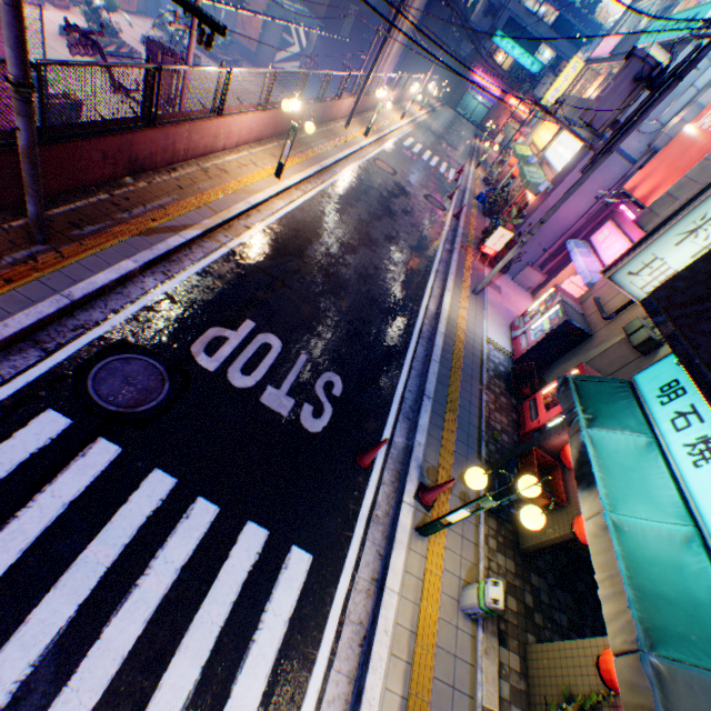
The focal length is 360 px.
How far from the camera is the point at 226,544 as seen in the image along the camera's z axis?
15.3 feet

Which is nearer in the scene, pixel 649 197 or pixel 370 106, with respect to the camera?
pixel 649 197

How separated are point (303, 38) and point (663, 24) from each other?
1316 inches

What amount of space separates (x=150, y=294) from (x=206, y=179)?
4552 mm

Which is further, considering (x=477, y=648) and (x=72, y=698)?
(x=477, y=648)

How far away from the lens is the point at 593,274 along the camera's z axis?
12055mm

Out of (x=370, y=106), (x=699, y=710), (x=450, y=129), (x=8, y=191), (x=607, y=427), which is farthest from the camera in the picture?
(x=450, y=129)

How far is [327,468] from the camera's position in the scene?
6086 millimetres

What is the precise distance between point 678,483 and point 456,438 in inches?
154

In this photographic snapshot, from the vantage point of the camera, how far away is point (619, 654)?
10.6 ft

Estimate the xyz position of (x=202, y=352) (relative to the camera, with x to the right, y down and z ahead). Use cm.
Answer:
(-271, -5, 632)

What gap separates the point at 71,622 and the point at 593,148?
14069mm

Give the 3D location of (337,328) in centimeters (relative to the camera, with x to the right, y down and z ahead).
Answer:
(-44, -65, 854)

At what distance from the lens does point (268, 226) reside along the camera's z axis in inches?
388

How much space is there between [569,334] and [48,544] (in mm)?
11781

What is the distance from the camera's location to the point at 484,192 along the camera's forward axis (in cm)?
2523

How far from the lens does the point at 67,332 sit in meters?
5.37

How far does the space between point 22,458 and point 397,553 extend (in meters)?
5.12

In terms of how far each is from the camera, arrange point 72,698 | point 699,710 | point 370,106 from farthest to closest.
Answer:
point 370,106, point 72,698, point 699,710

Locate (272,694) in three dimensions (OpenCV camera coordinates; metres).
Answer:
(-0.93, 3.82, 4.00)

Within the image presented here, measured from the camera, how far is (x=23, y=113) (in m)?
4.50

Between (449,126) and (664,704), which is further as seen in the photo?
(449,126)

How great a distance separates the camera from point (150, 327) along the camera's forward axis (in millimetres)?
6129
